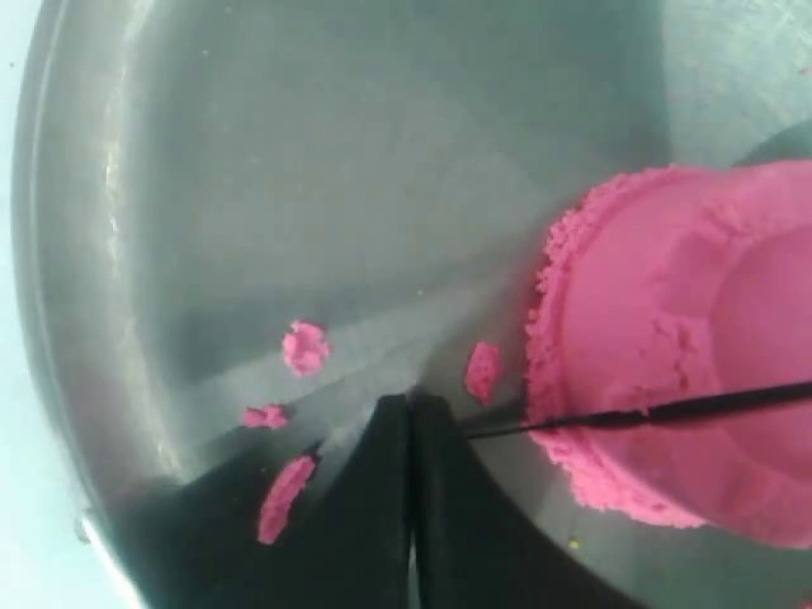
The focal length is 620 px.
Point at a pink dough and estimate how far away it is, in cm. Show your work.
Location: (484, 371)
Opposite edges: (475, 396), (491, 346)
Apparent size = sqrt((491 - 475)^2 + (396 - 346)^2) = 52 px
Actual size: about 1.0 cm
Distance from the camera = focal length * actual size / apparent size = 620 * 1.0 / 52 = 11.9 cm
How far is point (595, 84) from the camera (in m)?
0.130
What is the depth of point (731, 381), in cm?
9.3
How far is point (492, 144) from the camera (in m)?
0.125
